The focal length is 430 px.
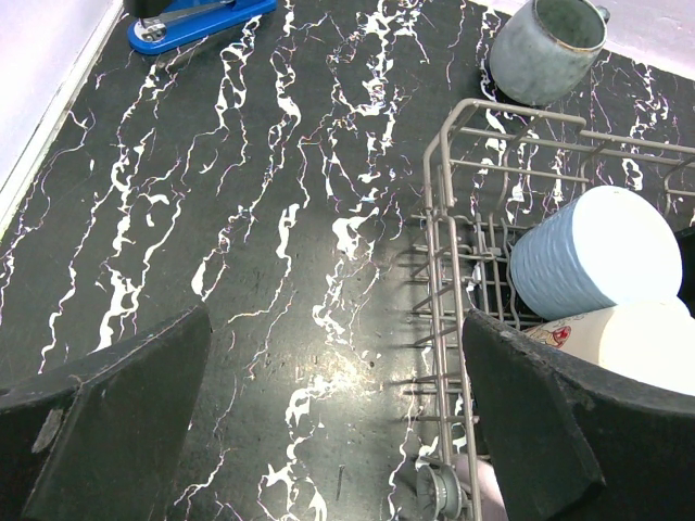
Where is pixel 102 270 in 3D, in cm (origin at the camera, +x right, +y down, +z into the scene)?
(-18.2, 0.6, 32.5)

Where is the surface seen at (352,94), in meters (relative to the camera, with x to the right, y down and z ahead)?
(0.013, -0.170, 0.428)

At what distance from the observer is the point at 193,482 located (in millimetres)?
292

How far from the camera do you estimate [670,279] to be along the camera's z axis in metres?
0.311

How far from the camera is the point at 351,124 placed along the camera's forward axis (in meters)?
0.417

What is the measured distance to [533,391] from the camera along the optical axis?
92mm

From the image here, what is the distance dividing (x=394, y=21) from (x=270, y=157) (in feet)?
0.768

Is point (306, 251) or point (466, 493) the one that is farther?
point (306, 251)

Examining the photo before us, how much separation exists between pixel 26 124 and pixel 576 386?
0.430m

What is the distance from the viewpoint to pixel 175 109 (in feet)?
1.255

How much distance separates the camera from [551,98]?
440mm

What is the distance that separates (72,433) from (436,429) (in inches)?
12.15

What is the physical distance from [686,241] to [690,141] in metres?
0.222

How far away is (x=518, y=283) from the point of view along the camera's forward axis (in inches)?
14.45

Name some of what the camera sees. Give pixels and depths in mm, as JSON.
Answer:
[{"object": "table", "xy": [272, 217], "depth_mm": 368}, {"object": "light blue mug", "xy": [592, 252], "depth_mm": 304}]

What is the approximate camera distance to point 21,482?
6.4 cm

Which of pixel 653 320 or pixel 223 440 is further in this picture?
pixel 223 440
